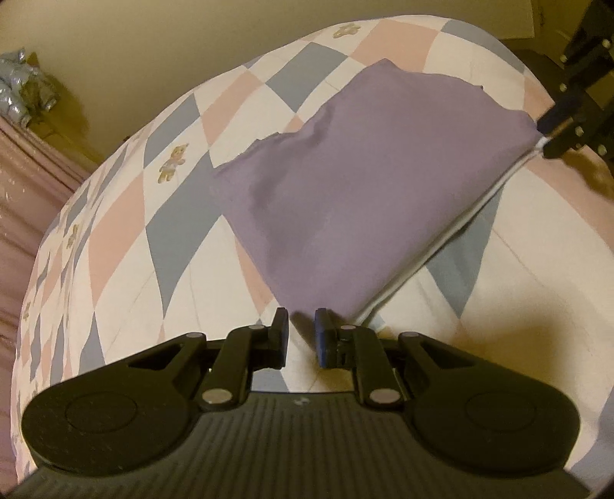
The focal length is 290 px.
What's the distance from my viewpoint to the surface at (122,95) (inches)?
about 53.6 inches

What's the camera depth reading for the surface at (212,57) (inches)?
about 48.8 inches

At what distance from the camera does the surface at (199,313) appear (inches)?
about 9.6 inches

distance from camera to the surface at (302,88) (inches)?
about 13.7 inches

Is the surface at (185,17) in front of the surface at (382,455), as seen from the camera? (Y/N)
N

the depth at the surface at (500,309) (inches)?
about 5.5 inches

